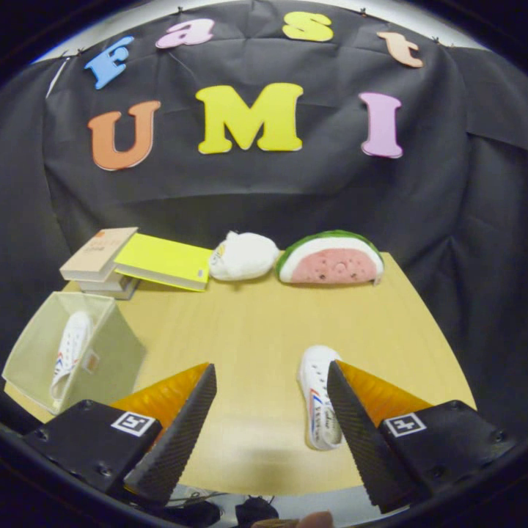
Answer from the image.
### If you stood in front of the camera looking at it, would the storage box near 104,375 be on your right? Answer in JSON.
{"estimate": "yes"}

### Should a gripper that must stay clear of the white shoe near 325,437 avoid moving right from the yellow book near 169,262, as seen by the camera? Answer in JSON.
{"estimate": "yes"}

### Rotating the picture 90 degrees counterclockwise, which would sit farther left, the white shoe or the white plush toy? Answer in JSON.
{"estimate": "the white plush toy"}

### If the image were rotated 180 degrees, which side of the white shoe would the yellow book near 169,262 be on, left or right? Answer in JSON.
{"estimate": "right"}

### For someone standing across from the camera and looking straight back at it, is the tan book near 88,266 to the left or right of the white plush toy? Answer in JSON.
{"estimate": "right"}

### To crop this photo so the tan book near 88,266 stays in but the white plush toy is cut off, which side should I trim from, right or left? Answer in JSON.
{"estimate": "right"}

